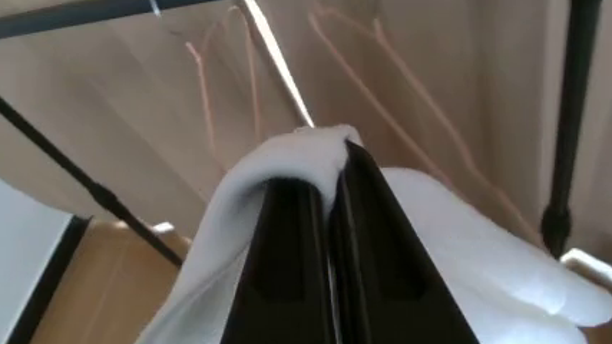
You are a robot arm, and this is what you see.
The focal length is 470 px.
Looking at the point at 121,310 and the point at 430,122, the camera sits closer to the point at 430,122.
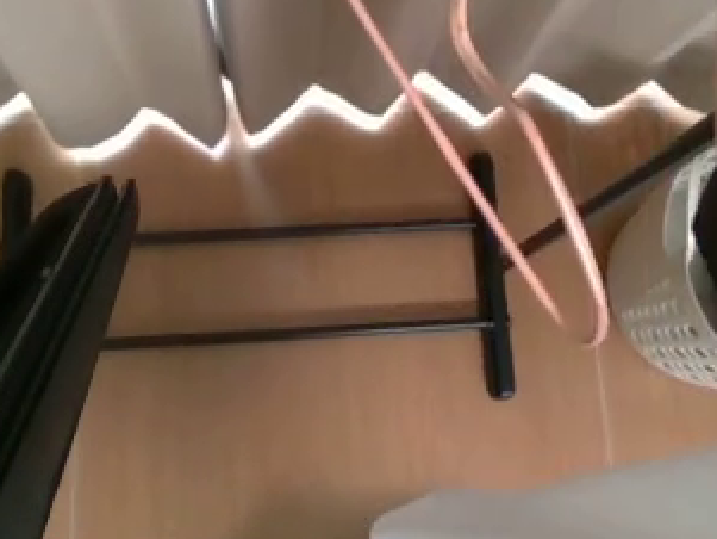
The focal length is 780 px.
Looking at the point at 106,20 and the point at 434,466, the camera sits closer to the point at 106,20.
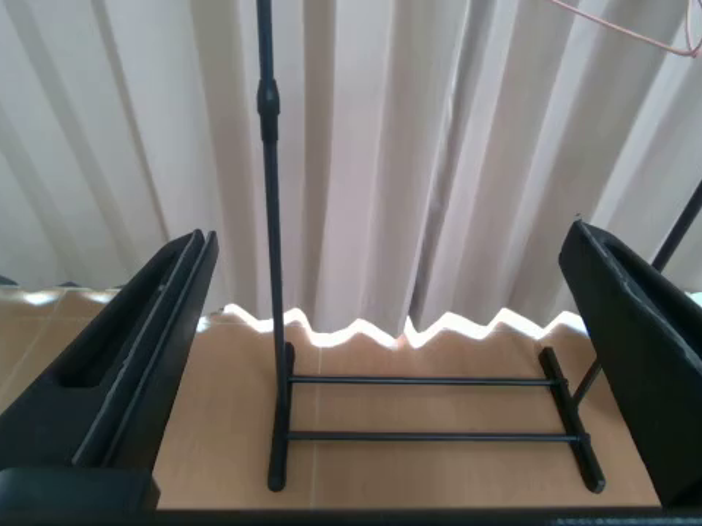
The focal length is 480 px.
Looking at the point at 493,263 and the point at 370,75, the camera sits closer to the point at 370,75.
